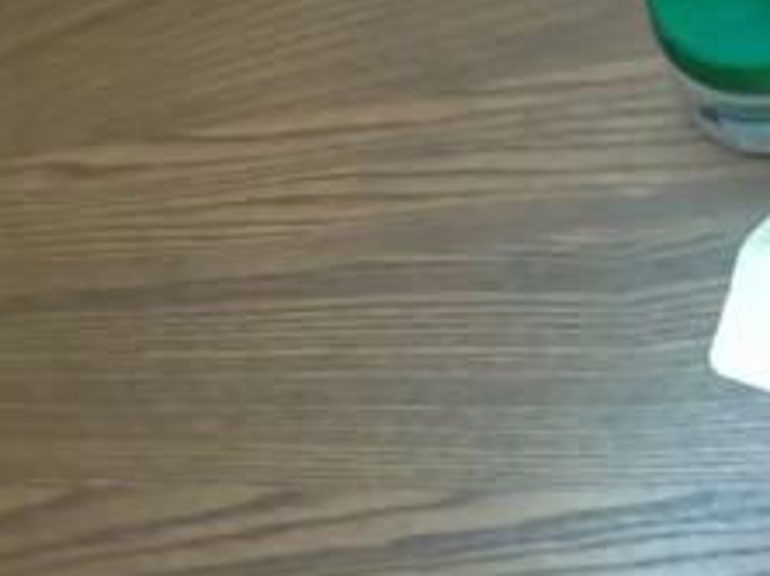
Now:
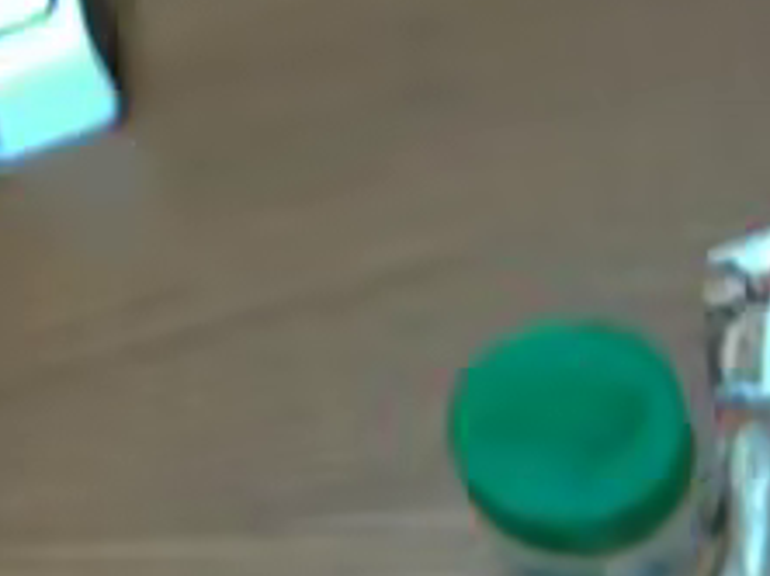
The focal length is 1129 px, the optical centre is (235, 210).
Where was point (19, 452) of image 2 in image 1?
[215, 42]
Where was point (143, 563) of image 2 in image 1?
[346, 130]
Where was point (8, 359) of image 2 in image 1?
out of view
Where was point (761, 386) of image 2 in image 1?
out of view
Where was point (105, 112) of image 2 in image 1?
out of view
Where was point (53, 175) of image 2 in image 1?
out of view
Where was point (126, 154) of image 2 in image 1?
out of view
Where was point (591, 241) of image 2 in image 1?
out of view
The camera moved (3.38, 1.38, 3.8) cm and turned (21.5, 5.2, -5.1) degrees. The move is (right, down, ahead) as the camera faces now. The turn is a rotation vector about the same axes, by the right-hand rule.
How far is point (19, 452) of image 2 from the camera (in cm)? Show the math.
Same point in image 1: (215, 42)
Lens distortion: small
Without the rotation = (215, 42) rotated by (-21.5, -5.2, 5.1) degrees = (106, 465)
Disparity in x = 106 − 19 = 87 px
Pixels from centre = 106 − 235 = -129 px
Depth = (focal length × move right − pixels from centre × move ahead) / disparity = (1129 × 3.38 − (-129) × 3.8) / 87 = (3816.02 − (-490.2)) / 87 = 4306.22 / 87 = 49.5 cm
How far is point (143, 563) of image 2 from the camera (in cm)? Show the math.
Same point in image 1: (346, 130)
Lens distortion: small
Without the rotation = (346, 130) rotated by (-21.5, -5.2, 5.1) degrees = (232, 570)
Disparity in x = 232 − 143 = 89 px
Pixels from centre = 232 − 235 = -3 px
Depth = (focal length × move right − pixels from centre × move ahead) / disparity = (1129 × 3.38 − (-3) × 3.8) / 89 = (3816.02 − (-11.4)) / 89 = 3827.42 / 89 = 43.0 cm
